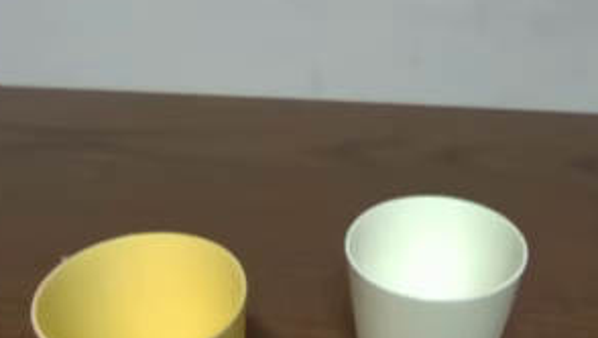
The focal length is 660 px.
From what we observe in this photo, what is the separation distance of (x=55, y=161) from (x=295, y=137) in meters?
0.181

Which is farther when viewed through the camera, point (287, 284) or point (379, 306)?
point (287, 284)

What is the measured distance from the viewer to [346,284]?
38.4cm

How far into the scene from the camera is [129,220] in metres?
0.451

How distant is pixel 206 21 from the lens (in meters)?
0.591

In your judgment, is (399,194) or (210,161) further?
(210,161)

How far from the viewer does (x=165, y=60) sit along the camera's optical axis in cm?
61.4

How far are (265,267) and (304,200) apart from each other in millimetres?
78

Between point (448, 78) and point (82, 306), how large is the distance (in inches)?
15.77

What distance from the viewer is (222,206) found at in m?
0.463

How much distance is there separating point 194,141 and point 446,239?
0.954 ft

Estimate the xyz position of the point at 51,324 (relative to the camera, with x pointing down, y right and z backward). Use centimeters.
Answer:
(5.7, -8.9, -25.3)

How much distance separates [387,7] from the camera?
56.0 cm

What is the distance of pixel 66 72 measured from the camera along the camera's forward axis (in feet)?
2.083

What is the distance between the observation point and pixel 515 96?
1.904ft

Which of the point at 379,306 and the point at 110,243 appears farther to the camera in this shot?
the point at 110,243

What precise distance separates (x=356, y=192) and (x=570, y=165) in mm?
175

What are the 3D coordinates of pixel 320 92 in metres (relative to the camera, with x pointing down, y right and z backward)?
(-0.068, 0.022, -0.607)

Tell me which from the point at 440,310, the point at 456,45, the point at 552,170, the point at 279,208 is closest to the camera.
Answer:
the point at 440,310

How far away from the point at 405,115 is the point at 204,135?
173 mm

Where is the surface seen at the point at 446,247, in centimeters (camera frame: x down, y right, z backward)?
(3.7, 7.0, -30.6)

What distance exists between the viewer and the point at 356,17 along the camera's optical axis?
56.8 centimetres

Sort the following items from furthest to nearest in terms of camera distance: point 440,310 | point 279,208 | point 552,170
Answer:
point 552,170
point 279,208
point 440,310
